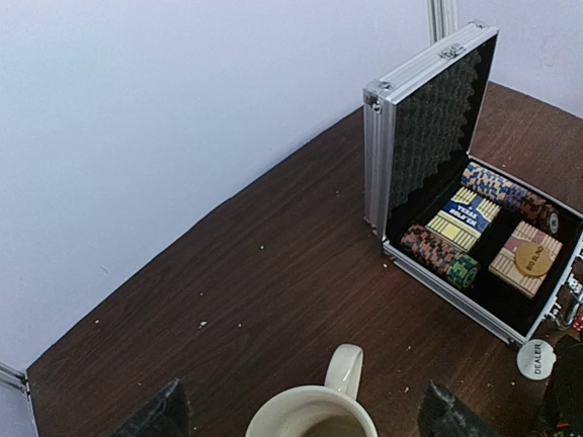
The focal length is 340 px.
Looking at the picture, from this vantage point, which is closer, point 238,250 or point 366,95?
point 366,95

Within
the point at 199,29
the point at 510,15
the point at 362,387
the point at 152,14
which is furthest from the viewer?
the point at 510,15

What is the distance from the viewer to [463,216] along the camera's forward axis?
398 mm

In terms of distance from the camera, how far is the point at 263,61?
511 millimetres

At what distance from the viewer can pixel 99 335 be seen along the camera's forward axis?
0.470 m

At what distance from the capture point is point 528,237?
1.149 feet

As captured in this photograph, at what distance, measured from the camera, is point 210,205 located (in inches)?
23.11

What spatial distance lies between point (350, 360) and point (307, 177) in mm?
375

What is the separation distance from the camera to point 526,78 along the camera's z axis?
23.53 inches

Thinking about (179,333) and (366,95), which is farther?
(179,333)

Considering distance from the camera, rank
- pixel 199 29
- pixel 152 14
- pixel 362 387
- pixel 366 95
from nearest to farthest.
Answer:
1. pixel 366 95
2. pixel 362 387
3. pixel 152 14
4. pixel 199 29

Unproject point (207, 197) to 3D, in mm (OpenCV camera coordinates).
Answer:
(-144, -36, 576)

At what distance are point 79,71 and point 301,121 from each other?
0.393 meters

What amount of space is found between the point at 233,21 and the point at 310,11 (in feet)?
0.475

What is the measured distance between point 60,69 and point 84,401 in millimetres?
464

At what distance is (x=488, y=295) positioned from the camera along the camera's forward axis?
344 millimetres

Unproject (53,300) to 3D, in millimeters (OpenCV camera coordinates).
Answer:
(-403, 135, 468)

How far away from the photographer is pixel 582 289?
0.947 feet

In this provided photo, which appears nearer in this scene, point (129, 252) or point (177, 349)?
point (177, 349)

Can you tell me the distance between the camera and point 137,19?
1.202 ft

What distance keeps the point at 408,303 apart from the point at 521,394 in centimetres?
17.1

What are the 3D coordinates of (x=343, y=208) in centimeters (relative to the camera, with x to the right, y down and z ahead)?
(7.7, -1.4, 49.9)

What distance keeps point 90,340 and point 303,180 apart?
0.446 meters
